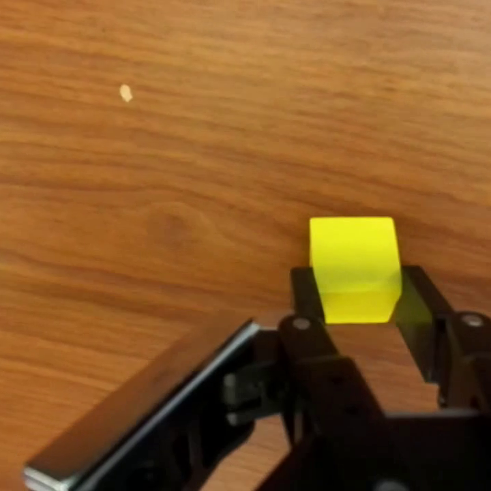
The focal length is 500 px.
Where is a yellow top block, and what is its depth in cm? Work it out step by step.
Location: (352, 241)
Edges: (355, 217), (355, 322)
Size in pixels = 322 - 217 = 105 px
True size ~ 3.5 cm
Distance from the camera = focal length * true size / size in pixels = 500 * 3.5 / 105 = 16.7 cm
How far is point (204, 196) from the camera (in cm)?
17.7
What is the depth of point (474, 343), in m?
0.118
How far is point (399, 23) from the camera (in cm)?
16.0
